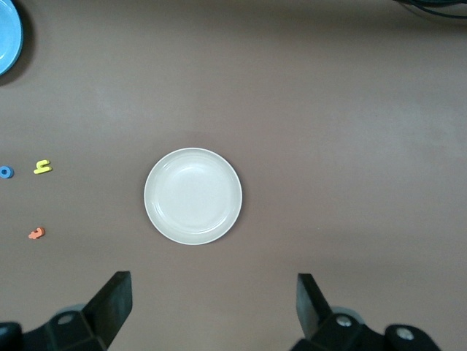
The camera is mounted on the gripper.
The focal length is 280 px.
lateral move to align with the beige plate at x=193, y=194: Left by 2.9 inches
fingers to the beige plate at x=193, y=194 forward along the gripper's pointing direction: 17.0 inches
